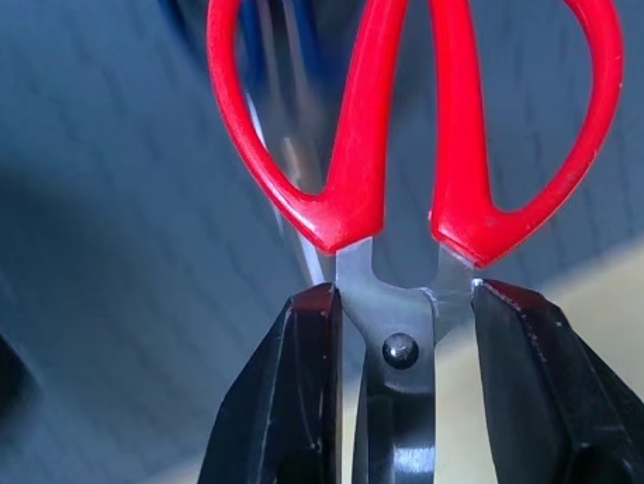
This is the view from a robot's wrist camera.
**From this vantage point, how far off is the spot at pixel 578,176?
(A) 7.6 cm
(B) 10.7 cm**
(B) 10.7 cm

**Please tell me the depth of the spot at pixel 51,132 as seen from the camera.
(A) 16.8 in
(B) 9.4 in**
(B) 9.4 in

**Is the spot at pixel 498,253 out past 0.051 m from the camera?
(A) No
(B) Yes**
(B) Yes

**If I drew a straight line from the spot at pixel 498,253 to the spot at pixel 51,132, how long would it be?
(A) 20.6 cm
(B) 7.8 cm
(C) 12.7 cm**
(A) 20.6 cm

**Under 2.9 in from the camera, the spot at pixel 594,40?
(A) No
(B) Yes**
(A) No

